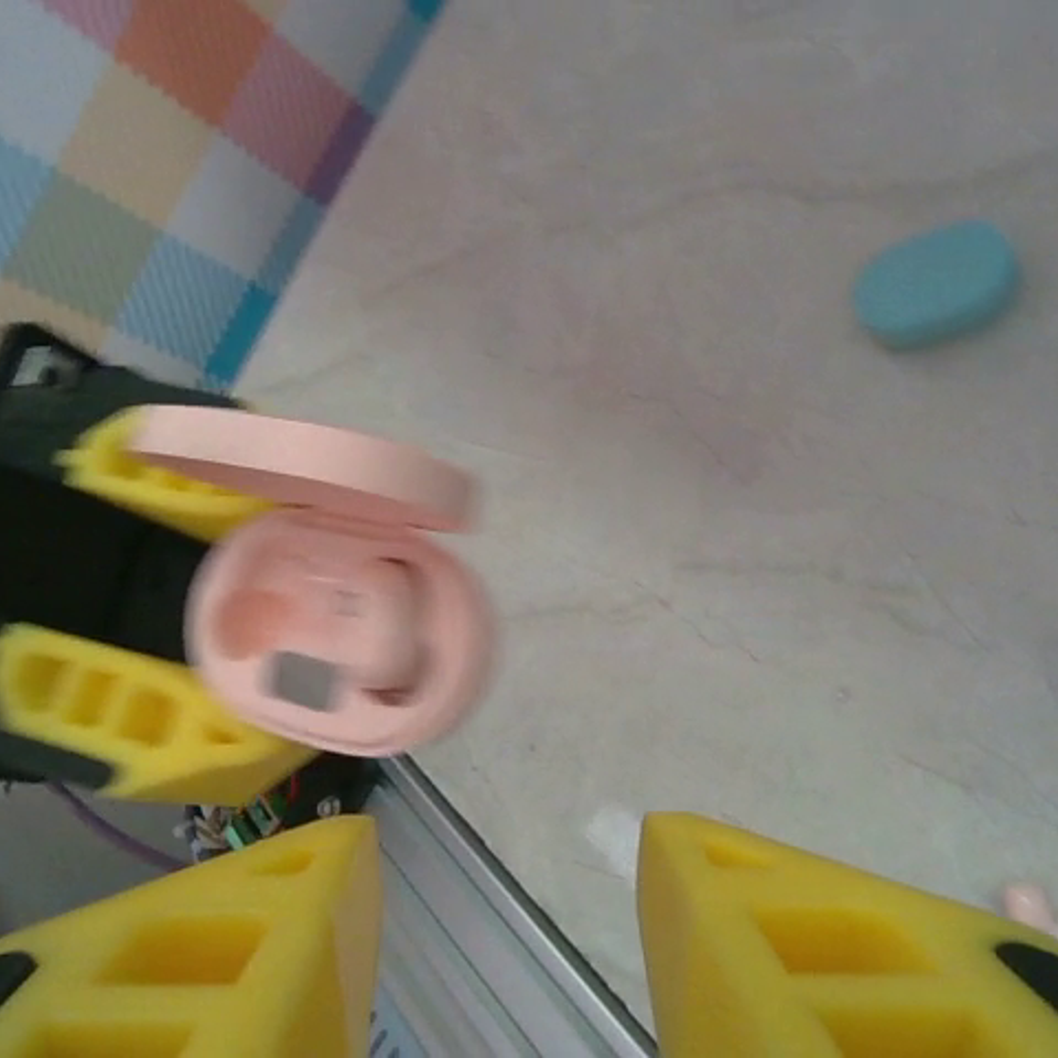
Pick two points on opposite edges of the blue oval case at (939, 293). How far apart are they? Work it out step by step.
Real span ≈ 4.5 cm
Opposite edges: (919, 234), (954, 338)
Span in the image = √((954 - 919)² + (338 - 234)²) = 110 px
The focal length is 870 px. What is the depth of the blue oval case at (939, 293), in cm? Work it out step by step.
Depth = focal length × real span / span in the image = 870 × 4.5 / 110 = 35.6 cm
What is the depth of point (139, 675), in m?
0.162
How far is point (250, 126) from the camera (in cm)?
67.9
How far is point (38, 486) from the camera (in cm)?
19.3
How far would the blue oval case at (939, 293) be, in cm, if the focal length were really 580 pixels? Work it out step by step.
Depth = focal length × real span / span in the image = 580 × 4.5 / 110 = 23.7 cm
